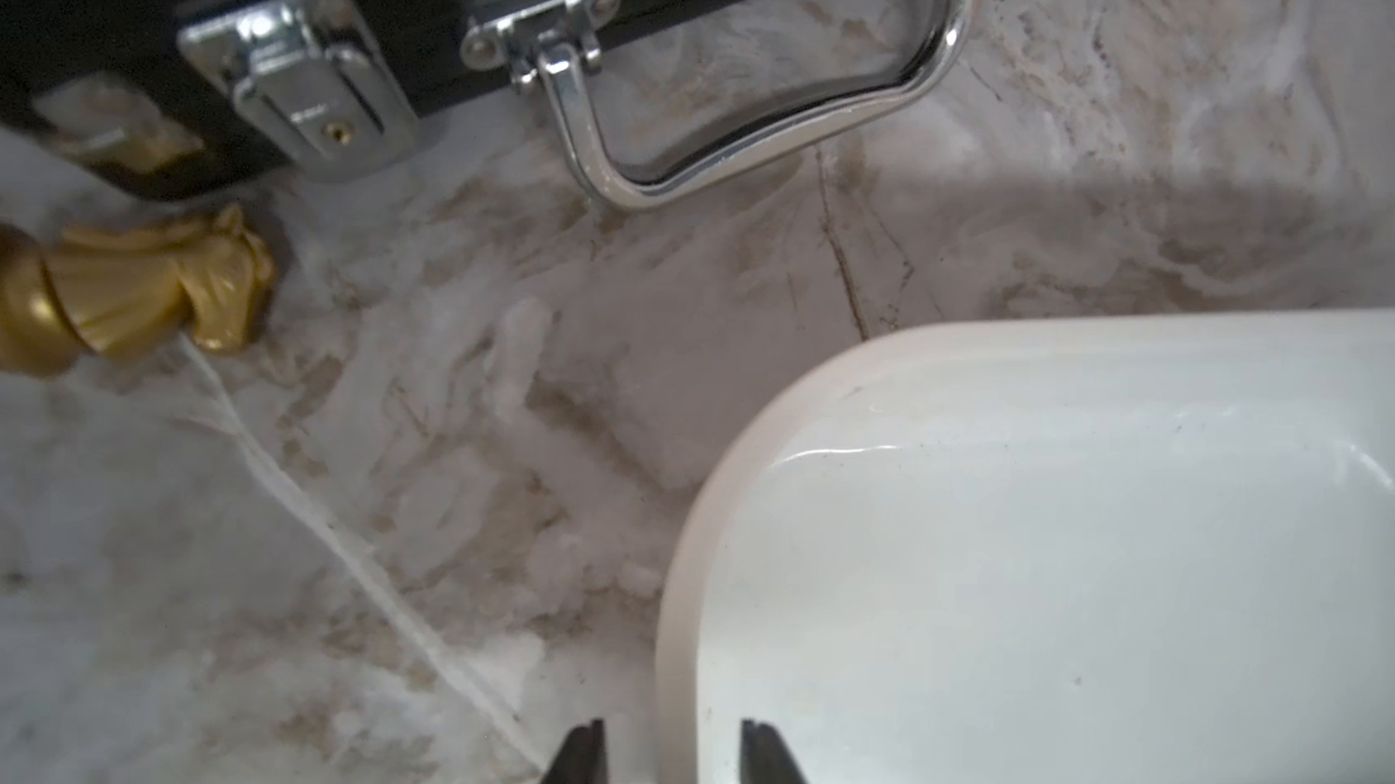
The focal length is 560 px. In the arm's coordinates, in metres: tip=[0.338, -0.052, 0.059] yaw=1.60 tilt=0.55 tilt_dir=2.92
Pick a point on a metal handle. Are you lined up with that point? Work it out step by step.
Metal handle: pixel (750, 138)
Where the gripper would land: (649, 662)
Error right in the picture ≈ 0.027 m
Error up in the picture ≈ 0.126 m
Picture right, in the arm's axes = (cos(yaw), sin(yaw)) = (cos(1.60), sin(1.60)) = (-0.029, 1.000)
Picture up, in the arm's axes = (-sin(yaw), cos(yaw)) = (-1.000, -0.029)
Move = error right * picture right + error up * picture up = 0.027 * (-0.029, 1.000) + 0.126 * (-1.000, -0.029) = (-0.127, 0.023) m
Goal = tip + move = (0.338, -0.052) + (-0.127, 0.023) = (0.211, -0.029) m
Length of the move = sqrt((-0.127)^2 + 0.023^2) = 0.129 m
Lined up (within 0.02 m)? 0.129 >= 0.02, so no
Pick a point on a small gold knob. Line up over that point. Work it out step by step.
Small gold knob: pixel (89, 292)
Where the gripper would land: (649, 662)
Error right in the picture ≈ -0.115 m
Error up in the picture ≈ 0.080 m
Picture right, in the arm's axes = (cos(yaw), sin(yaw)) = (cos(1.60), sin(1.60)) = (-0.029, 1.000)
Picture up, in the arm's axes = (-sin(yaw), cos(yaw)) = (-1.000, -0.029)
Move = error right * picture right + error up * picture up = -0.115 * (-0.029, 1.000) + 0.080 * (-1.000, -0.029) = (-0.077, -0.117) m
Goal = tip + move = (0.338, -0.052) + (-0.077, -0.117) = (0.261, -0.169) m
Length of the move = sqrt((-0.077)^2 + (-0.117)^2) = 0.140 m
Already lined up (within 0.02 m)? 0.140 >= 0.02, so no
